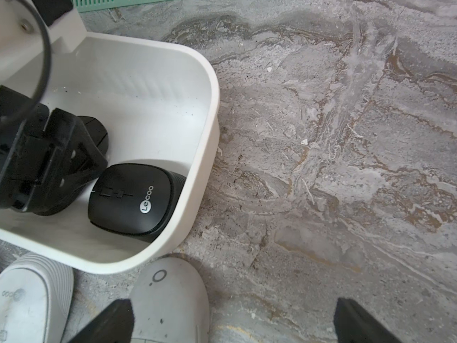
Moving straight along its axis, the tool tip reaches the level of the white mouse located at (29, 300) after 0.058 m.
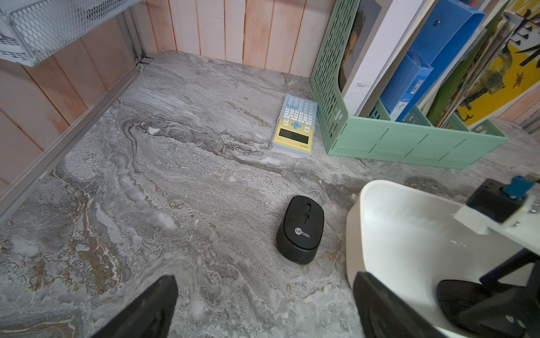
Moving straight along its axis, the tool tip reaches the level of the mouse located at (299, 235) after 0.122 m.
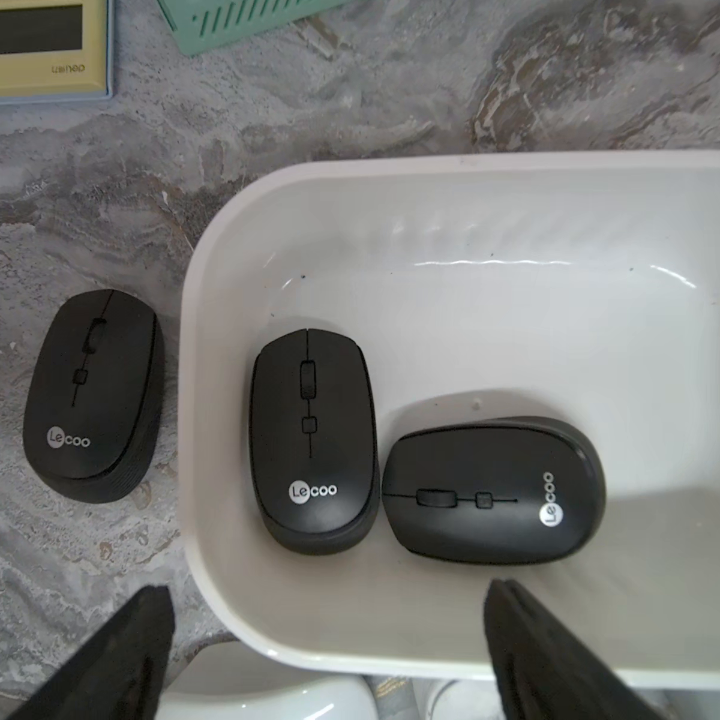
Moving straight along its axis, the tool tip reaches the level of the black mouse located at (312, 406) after 0.088 m.
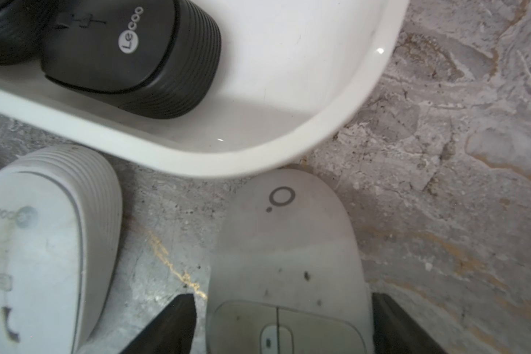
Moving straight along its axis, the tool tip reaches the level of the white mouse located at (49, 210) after 0.023 m.
